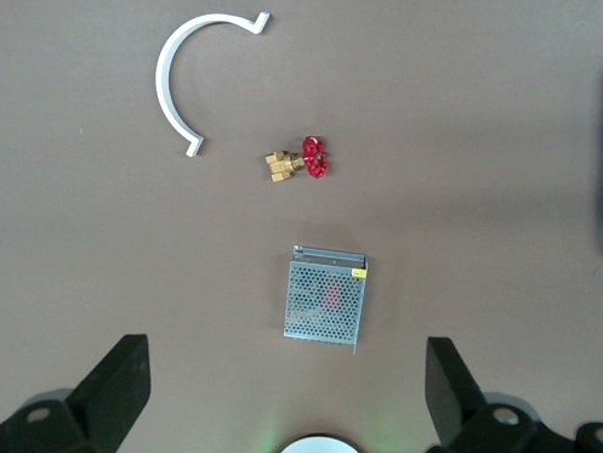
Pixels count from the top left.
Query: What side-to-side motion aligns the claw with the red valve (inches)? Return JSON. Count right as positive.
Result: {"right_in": 0.3}
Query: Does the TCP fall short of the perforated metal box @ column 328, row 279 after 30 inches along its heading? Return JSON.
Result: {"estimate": false}
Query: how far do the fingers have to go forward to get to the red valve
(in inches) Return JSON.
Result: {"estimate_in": 16.2}
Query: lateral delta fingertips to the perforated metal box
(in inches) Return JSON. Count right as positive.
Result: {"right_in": 0.9}
